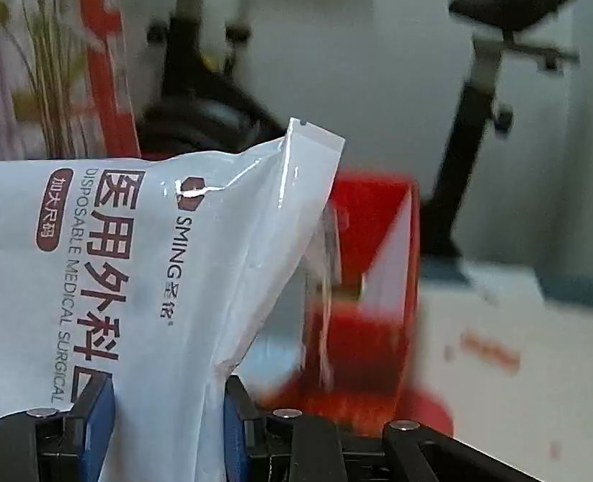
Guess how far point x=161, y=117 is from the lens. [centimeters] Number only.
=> 109.9
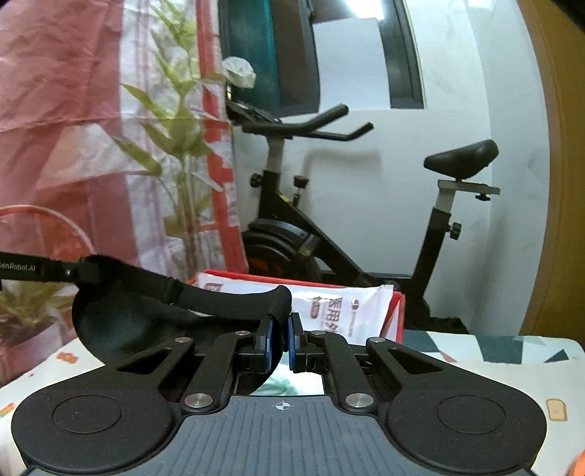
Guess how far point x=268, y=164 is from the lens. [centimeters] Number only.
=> 93.4
